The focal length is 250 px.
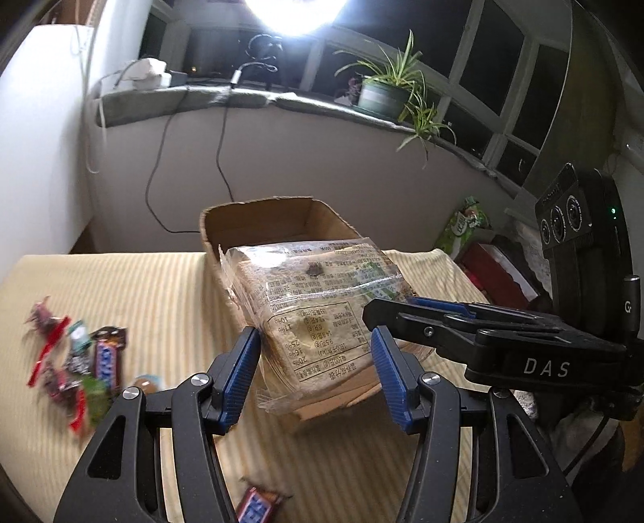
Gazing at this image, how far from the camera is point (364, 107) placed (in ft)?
1.89

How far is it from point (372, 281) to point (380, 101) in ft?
2.00

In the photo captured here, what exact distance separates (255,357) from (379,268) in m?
0.10

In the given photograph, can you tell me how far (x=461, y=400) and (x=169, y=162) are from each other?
2.007 feet

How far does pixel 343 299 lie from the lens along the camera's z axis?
0.452 feet

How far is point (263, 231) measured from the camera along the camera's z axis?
33.8cm

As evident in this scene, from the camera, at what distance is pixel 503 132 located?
1.37 metres

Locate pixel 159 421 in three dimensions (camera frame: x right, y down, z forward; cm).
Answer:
(-5.2, 5.0, 5.7)

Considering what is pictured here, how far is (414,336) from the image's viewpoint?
0.10 m

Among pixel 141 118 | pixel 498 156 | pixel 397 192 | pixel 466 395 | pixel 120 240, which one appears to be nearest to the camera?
pixel 466 395

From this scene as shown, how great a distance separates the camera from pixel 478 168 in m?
0.70

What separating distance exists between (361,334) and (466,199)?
34.98 inches

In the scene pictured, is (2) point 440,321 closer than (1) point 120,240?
Yes

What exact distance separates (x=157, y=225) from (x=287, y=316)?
1.929 ft

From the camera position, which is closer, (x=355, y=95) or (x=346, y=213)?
(x=346, y=213)

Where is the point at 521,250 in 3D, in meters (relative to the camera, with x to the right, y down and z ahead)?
(0.984, -0.084, 0.899)

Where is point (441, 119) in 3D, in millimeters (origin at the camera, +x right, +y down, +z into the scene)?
(812, -980, 1271)

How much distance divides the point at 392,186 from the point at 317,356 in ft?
2.21

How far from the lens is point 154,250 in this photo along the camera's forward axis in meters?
0.57

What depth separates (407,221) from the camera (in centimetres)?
79.4

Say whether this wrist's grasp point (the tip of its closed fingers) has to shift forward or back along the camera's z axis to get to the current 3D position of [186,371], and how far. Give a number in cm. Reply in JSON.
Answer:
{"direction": "forward", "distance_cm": 5.5}

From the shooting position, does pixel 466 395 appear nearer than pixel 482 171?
Yes

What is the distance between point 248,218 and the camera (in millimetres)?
312

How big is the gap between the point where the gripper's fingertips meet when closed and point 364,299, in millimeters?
35

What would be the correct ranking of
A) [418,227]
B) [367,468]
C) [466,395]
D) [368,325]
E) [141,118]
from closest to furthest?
[466,395]
[368,325]
[367,468]
[141,118]
[418,227]

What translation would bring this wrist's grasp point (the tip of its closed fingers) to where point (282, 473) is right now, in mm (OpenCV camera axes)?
(-27, 126, 11)

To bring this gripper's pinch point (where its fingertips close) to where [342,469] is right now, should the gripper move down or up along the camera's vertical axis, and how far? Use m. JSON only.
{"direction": "down", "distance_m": 0.132}
